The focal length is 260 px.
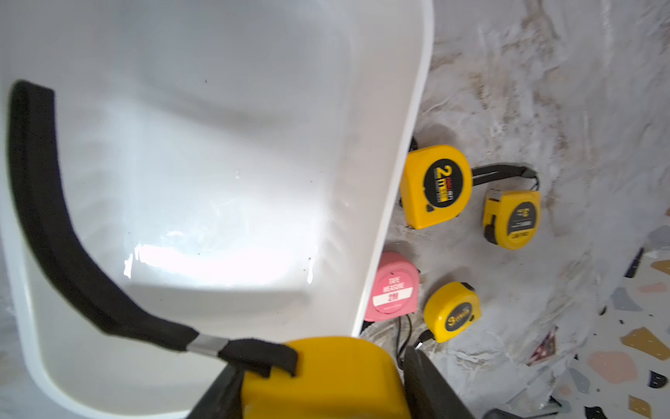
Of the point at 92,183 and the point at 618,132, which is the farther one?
the point at 618,132

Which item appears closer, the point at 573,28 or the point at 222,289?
the point at 222,289

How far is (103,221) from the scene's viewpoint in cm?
15.5

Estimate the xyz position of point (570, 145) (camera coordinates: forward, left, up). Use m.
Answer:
(0.283, -0.250, 0.064)

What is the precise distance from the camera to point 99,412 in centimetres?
12.8

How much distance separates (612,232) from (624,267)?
0.10m

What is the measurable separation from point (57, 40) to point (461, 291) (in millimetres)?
333

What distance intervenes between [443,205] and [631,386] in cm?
55.3

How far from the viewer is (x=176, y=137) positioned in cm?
15.6

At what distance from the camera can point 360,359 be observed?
7.9cm

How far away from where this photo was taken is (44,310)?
4.80 inches

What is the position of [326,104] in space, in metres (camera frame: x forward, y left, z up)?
(0.181, 0.006, 0.067)

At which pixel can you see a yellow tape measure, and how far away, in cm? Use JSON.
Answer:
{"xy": [320, 381], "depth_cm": 7.2}

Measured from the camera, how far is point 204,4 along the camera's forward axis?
14.3 cm

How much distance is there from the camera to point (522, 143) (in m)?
0.26

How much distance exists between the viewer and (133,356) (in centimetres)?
15.6

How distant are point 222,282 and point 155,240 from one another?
5.2cm

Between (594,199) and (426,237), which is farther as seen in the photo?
(594,199)
